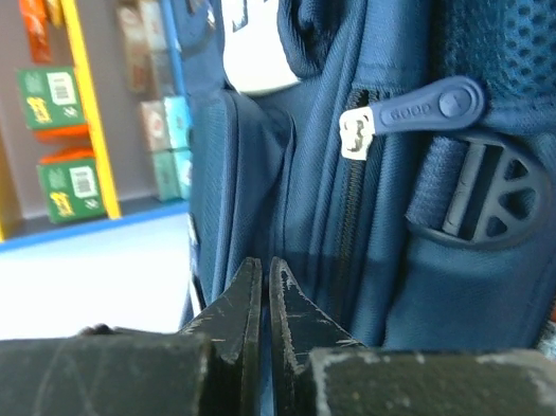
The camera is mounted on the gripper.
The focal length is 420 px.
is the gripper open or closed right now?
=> closed, or very nearly
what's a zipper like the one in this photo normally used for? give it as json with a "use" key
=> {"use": "opening and closing a compartment or pocket"}
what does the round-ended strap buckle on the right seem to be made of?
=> dark plastic
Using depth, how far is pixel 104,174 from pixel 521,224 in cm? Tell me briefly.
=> 49.4 cm
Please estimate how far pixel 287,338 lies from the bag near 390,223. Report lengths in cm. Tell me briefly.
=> Estimated: 6.3 cm.
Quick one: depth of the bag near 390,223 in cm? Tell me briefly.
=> About 12.8 cm from the camera.
